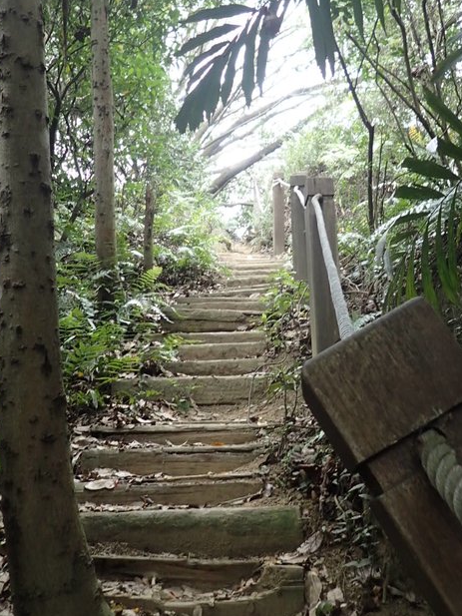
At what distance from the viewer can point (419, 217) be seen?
1.79 meters

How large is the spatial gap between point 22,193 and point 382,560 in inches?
69.2

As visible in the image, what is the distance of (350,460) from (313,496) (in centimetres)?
189

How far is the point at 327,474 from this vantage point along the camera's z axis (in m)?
2.54

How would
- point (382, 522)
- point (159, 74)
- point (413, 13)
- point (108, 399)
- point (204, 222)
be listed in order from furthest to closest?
point (204, 222) > point (159, 74) > point (413, 13) > point (108, 399) > point (382, 522)

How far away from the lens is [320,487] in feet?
8.32

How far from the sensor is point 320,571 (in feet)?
7.16

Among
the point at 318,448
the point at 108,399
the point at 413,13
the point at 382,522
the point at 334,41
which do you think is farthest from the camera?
the point at 413,13

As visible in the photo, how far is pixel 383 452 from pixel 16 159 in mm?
1354

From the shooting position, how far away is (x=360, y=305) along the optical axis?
3670 mm

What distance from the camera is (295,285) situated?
5139mm

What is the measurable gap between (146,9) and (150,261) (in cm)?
244

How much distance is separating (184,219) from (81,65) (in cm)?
344

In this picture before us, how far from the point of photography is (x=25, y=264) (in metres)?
1.61

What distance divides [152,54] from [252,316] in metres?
2.79

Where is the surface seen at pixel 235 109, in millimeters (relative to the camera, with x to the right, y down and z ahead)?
(118, -5100, 14055)

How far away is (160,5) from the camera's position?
5.14 meters

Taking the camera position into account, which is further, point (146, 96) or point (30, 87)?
point (146, 96)

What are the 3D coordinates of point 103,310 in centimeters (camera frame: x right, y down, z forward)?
(-110, 2, 477)

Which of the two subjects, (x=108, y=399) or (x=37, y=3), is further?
(x=108, y=399)

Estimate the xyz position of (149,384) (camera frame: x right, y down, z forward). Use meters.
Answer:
(-0.58, 0.53, 3.94)

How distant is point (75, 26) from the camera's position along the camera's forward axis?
5047mm

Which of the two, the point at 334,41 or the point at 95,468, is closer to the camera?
the point at 334,41
